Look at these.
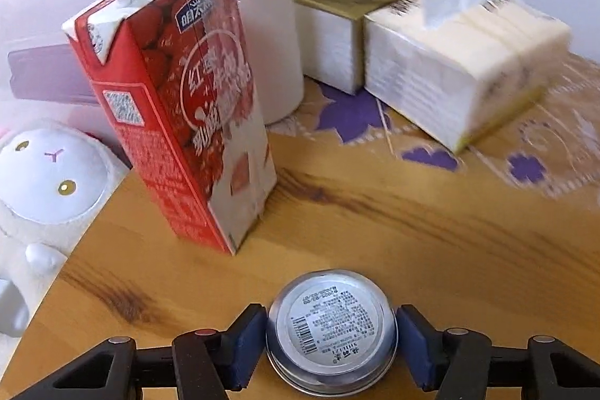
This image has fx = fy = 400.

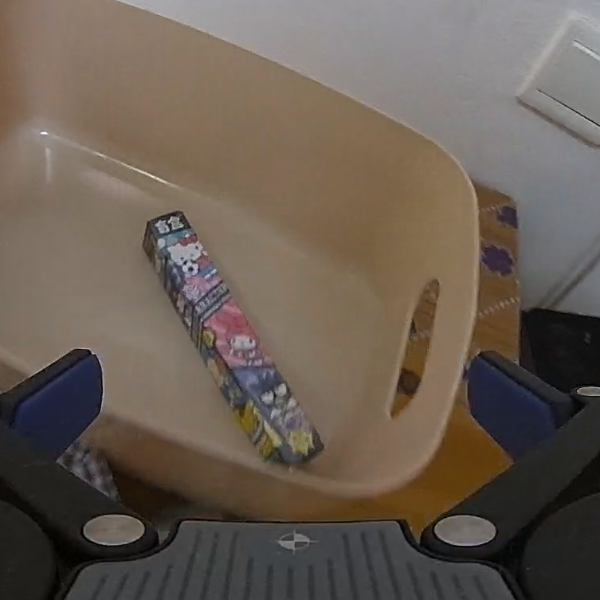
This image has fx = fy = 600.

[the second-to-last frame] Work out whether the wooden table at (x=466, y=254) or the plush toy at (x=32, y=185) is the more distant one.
The plush toy is further.
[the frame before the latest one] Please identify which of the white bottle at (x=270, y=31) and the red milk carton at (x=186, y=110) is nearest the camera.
That's the red milk carton.
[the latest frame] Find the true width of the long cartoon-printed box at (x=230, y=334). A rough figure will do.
I'd put it at 3 centimeters.
